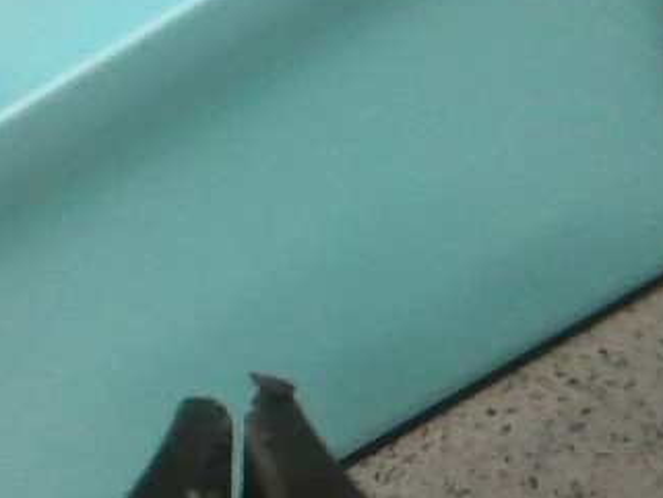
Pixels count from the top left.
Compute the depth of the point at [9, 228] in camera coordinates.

roughly 15.6 centimeters

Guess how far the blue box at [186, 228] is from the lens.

roughly 16.8 centimeters

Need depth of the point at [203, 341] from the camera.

roughly 18.1 centimeters

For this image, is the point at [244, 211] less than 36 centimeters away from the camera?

yes

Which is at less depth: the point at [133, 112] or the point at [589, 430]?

the point at [133, 112]

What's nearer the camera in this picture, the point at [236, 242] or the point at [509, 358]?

the point at [236, 242]

